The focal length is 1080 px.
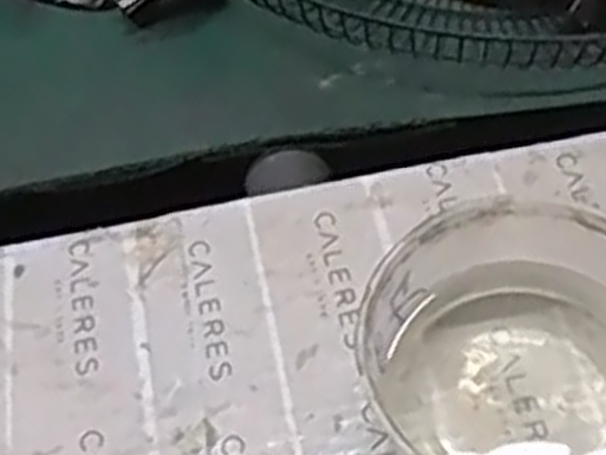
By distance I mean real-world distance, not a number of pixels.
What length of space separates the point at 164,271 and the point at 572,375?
0.587 feet

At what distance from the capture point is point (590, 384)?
0.41 meters

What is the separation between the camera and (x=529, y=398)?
411mm

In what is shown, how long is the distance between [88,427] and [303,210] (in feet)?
0.44

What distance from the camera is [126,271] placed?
18.81 inches

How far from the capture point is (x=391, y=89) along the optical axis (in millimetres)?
555

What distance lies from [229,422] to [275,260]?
7.8 cm

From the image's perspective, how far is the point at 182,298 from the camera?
0.47 meters

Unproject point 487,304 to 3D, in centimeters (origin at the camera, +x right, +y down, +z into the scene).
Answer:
(7.4, 3.1, 43.3)

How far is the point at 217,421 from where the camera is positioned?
43.1 cm

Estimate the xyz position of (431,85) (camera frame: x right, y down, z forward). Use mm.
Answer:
(66, -73, 556)

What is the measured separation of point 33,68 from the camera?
1.913ft

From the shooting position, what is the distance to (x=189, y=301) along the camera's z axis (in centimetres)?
46.5

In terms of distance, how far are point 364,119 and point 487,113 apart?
0.06 metres

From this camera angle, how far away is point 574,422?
1.326 ft

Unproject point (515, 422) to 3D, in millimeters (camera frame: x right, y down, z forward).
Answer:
(80, 74, 408)

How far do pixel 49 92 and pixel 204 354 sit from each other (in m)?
0.20
